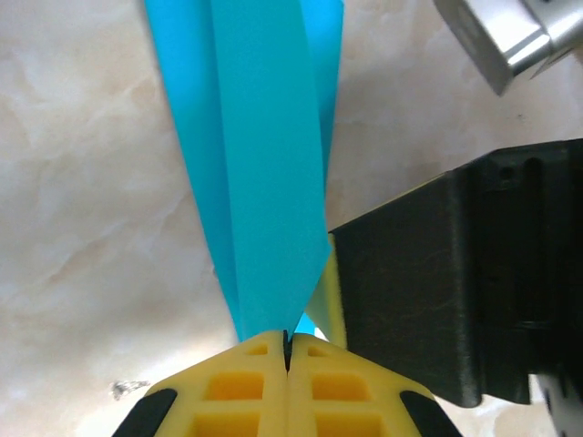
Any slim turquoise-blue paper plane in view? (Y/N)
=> Y.
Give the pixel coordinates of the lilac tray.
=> Not visible.
